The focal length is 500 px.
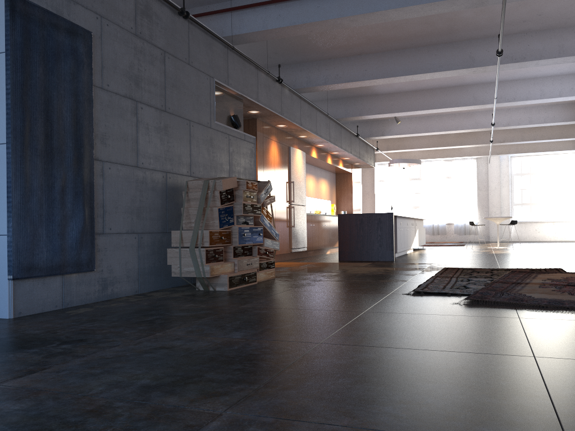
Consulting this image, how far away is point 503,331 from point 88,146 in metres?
3.79

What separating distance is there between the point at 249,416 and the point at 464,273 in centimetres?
557

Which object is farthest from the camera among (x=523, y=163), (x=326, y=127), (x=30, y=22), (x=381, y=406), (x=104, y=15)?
(x=523, y=163)

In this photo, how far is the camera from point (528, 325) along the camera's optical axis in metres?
3.21

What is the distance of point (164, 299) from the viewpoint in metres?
4.74

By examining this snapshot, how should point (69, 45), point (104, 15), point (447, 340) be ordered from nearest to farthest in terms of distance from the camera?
point (447, 340)
point (69, 45)
point (104, 15)

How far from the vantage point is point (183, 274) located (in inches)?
207

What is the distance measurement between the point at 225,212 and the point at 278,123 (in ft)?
14.6

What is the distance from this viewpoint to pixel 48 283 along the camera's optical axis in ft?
13.6

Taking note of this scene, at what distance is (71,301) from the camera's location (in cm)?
435

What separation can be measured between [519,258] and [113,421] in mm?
9468

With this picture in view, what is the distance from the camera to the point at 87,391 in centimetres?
201

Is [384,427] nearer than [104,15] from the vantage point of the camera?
Yes

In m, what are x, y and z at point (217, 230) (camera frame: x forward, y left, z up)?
(5.44, 1.00, -0.05)

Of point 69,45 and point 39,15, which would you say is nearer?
point 39,15

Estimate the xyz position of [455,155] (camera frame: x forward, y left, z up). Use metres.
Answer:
(20.00, -5.91, 2.86)

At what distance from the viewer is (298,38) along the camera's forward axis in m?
8.62

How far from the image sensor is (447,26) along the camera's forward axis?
8195mm

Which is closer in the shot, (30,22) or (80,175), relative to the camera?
(30,22)

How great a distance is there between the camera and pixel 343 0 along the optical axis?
260 inches

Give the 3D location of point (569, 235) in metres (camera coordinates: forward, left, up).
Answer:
(21.24, -11.13, -0.41)

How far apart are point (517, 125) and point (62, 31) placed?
495 inches

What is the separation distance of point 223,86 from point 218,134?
79 cm
